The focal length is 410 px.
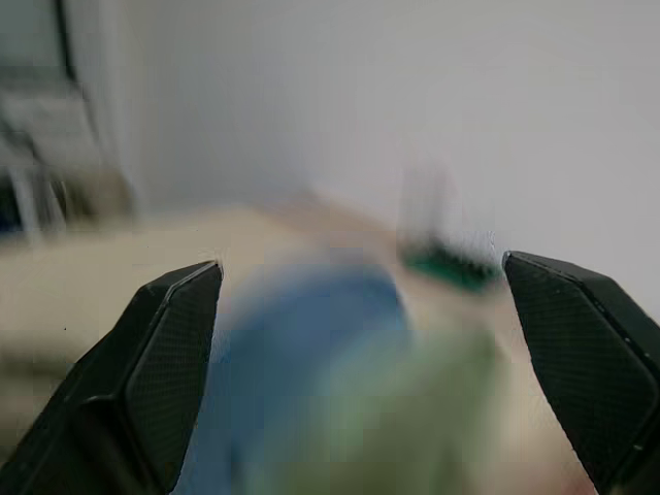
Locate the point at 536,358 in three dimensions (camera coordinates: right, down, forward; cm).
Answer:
(4.6, 2.5, 8.8)

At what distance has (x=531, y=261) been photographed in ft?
0.299

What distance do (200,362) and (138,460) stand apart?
2.6cm

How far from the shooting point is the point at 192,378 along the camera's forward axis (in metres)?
0.081

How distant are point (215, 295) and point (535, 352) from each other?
0.074 m

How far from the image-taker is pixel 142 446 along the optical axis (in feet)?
0.201

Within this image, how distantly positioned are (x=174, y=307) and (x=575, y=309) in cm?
7.2

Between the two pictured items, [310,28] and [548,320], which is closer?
[548,320]

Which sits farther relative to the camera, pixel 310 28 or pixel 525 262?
pixel 310 28

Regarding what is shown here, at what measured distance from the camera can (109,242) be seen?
30.59 inches

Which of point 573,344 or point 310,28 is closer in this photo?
point 573,344

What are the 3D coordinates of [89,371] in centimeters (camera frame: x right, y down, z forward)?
(-3.4, 1.8, 5.8)

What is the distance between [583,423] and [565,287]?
0.024 m

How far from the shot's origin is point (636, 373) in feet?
0.199

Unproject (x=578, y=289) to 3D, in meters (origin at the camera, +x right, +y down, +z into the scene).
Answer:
(0.045, 0.008, 0.073)

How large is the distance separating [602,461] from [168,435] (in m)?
0.073

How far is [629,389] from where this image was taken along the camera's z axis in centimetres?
6.2

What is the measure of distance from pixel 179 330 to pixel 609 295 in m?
0.076

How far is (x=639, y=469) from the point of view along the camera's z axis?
0.203 feet

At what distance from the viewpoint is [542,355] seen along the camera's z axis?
8.5cm

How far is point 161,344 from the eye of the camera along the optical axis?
6.6cm
